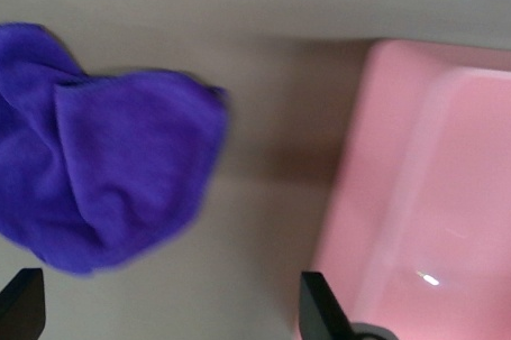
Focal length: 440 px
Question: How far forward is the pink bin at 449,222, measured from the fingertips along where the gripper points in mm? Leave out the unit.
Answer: 190

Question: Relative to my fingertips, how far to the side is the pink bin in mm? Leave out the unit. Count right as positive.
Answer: 217

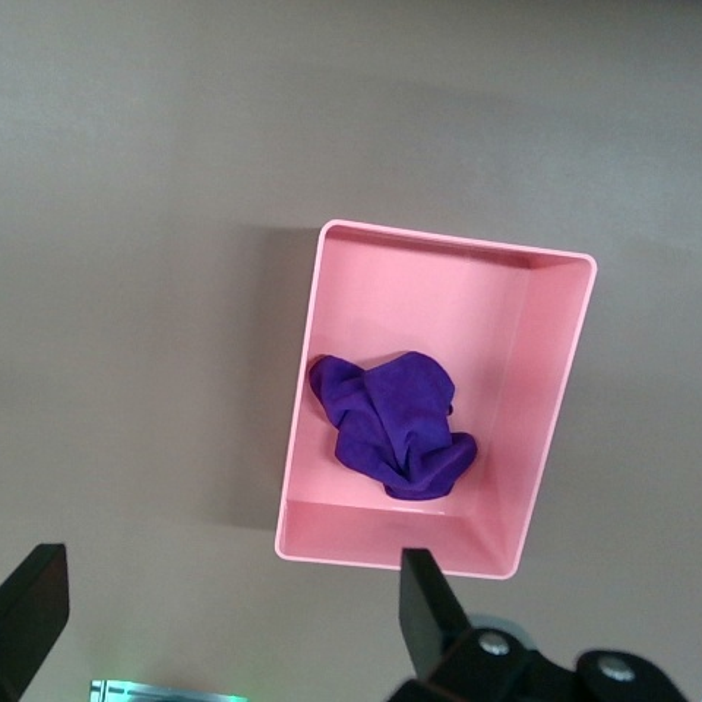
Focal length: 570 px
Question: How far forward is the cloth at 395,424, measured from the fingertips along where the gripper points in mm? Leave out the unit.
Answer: 395

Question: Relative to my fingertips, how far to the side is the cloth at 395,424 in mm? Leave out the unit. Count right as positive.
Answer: 133

